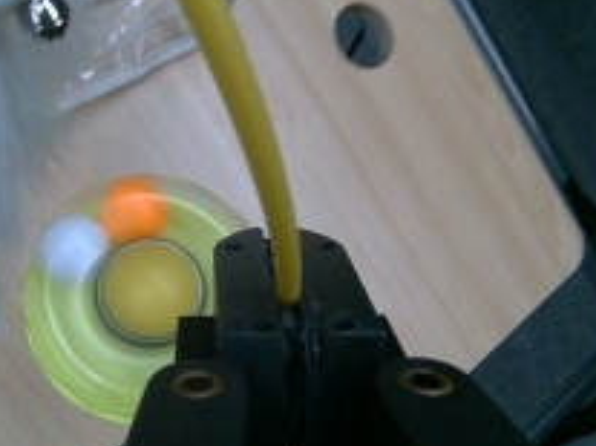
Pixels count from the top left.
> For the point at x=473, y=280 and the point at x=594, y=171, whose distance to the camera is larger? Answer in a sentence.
The point at x=594, y=171 is farther.
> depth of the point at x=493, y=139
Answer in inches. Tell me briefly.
Roughly 20 in from the viewpoint.
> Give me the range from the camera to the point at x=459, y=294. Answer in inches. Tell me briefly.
Roughly 19 in from the viewpoint.
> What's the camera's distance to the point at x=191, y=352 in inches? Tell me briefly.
4 in from the camera.
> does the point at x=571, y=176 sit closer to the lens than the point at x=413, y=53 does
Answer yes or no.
No.
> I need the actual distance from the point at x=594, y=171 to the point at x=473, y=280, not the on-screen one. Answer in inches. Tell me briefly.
Roughly 45 in in a straight line.
